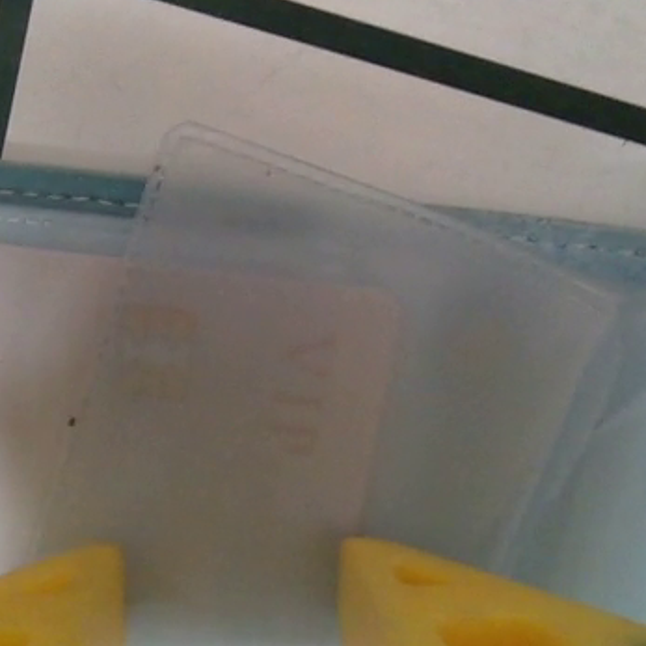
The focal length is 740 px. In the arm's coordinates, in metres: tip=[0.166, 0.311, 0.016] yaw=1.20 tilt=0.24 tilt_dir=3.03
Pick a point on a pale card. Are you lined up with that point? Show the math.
Pale card: at (252, 397)
Going straight down, the gripper lands at: (232, 574)
Offset right in the image ≈ 0.003 m
Offset up in the image ≈ 0.024 m
Image right, in the arm's axes = (cos(yaw), sin(yaw)) = (cos(1.20), sin(1.20)) = (0.362, 0.932)
Image up, in the arm's axes = (-sin(yaw), cos(yaw)) = (-0.932, 0.362)
Move = offset right * image right + offset up * image up = 0.003 * (0.362, 0.932) + 0.024 * (-0.932, 0.362) = (-0.021, 0.011) m
New position = tip + move = (0.166, 0.311) + (-0.021, 0.011) = (0.145, 0.322) m
Distance to move = sqrt((-0.021)^2 + 0.011^2) = 0.024 m
Lined up (within 0.02 m)? 0.024 >= 0.02, so no
